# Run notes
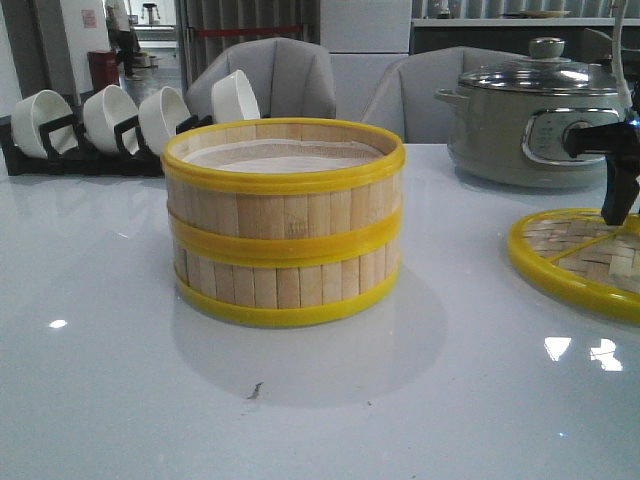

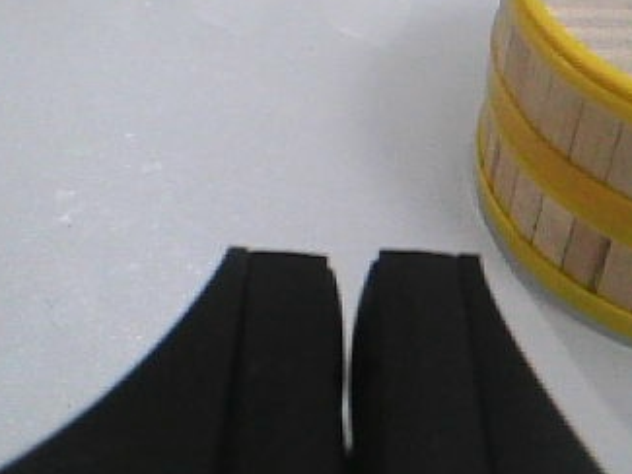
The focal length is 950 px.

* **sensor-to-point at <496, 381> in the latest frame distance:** 9 cm.
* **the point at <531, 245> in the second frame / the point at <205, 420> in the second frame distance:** 37 cm.
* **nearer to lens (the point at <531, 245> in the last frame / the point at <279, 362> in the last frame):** The point at <279, 362> in the last frame.
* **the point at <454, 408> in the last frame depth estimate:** 9 cm.
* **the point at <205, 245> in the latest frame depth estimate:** 46 cm.
